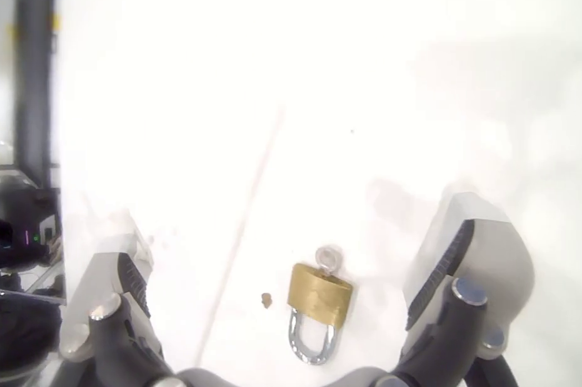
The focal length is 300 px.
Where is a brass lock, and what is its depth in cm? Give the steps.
Location: (316, 293)
Opposite edges: (287, 300), (347, 310)
Size in pixels = sqrt((347 - 287)^2 + (310 - 300)^2) = 61 px
Real size: about 4.5 cm
Depth = focal length * real size / size in pixels = 300 * 4.5 / 61 = 22.1 cm
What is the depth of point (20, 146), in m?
1.09
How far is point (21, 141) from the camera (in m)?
1.07
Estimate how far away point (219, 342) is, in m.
0.29
